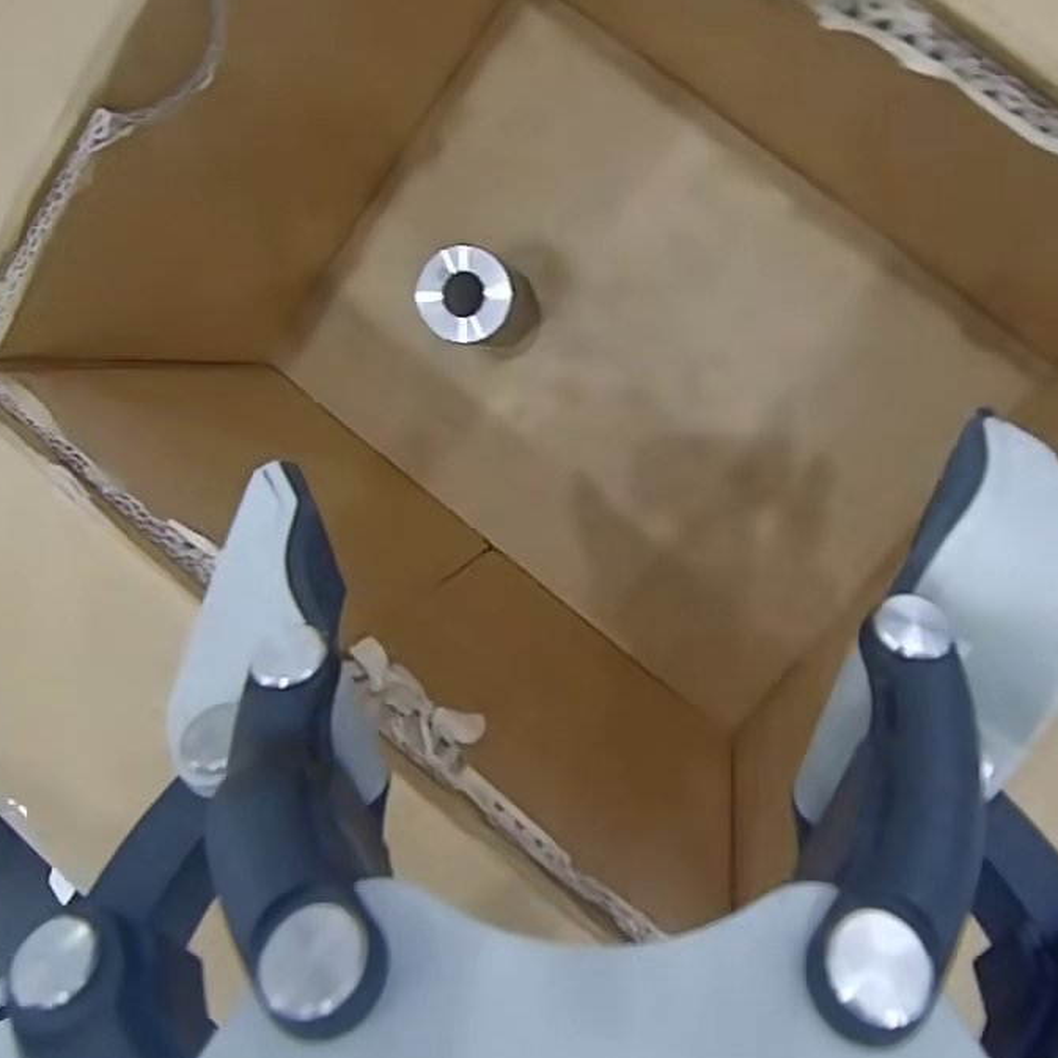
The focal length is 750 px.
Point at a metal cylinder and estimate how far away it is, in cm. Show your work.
Pixel: (470, 296)
Endpoints: (444, 340), (503, 264)
Span in pixels = sqrt((503 - 444)**2 + (340 - 264)**2) = 96 px
Physical span ~ 3.8 cm
Depth = focal length * physical span / span in pixels = 750 * 3.8 / 96 = 29.7 cm
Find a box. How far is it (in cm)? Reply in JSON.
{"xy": [876, 65], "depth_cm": 19.0}
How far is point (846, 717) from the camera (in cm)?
8.4
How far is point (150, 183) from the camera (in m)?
0.23
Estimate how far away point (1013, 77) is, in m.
0.17
